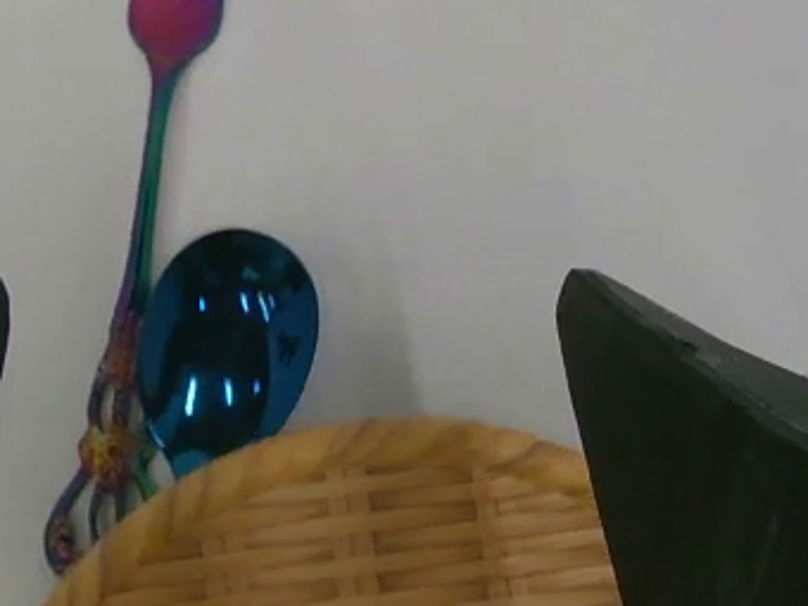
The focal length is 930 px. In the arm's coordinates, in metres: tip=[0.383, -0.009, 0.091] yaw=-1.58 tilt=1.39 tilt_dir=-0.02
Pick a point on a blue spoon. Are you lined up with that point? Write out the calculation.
Blue spoon: at (229, 338)
Where the gripper would land, going straight down: (273, 398)
Error right in the image ≈ -0.009 m
Error up in the image ≈ 0.012 m
Image right, in the arm's axes = (cos(yaw), sin(yaw)) = (cos(-1.58), sin(-1.58)) = (-0.009, -1.000)
Image up, in the arm's axes = (-sin(yaw), cos(yaw)) = (1.000, -0.009)
Move = error right * image right + error up * image up = -0.009 * (-0.009, -1.000) + 0.012 * (1.000, -0.009) = (0.012, 0.009) m
New position = tip + move = (0.383, -0.009) + (0.012, 0.009) = (0.395, 0.000) m
Distance to move = sqrt(0.012^2 + 0.009^2) = 0.015 m
Lined up (within 0.02 m)? 0.015 < 0.02, so yes
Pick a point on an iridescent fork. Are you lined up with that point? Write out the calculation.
Iridescent fork: at (167, 41)
Where the gripper would land, going straight down: (273, 398)
Error right in the image ≈ -0.030 m
Error up in the image ≈ 0.100 m
Image right, in the arm's axes = (cos(yaw), sin(yaw)) = (cos(-1.58), sin(-1.58)) = (-0.009, -1.000)
Image up, in the arm's axes = (-sin(yaw), cos(yaw)) = (1.000, -0.009)
Move = error right * image right + error up * image up = -0.030 * (-0.009, -1.000) + 0.100 * (1.000, -0.009) = (0.100, 0.029) m
New position = tip + move = (0.383, -0.009) + (0.100, 0.029) = (0.483, 0.020) m
Distance to move = sqrt(0.100^2 + 0.029^2) = 0.104 m
Lined up (within 0.02 m)? 0.104 >= 0.02, so no
